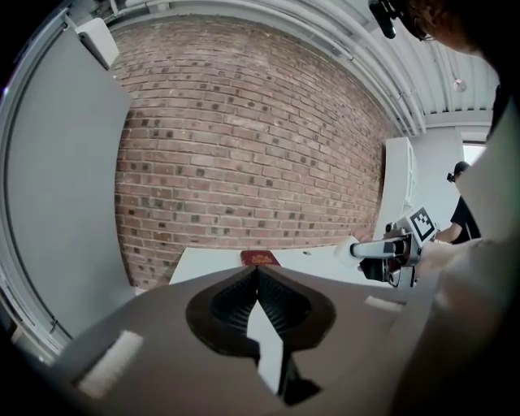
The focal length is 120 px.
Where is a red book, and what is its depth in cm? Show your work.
Location: (252, 257)
Endpoints: (240, 257), (275, 257)
Apparent size = 275 − 240 = 35 px
Actual size ≈ 16.5 cm
Depth = focal length × actual size / apparent size = 120 × 16.5 / 35 = 56.6 cm
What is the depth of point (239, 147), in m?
0.588
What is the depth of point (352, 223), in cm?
97.7
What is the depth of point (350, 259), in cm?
18.2
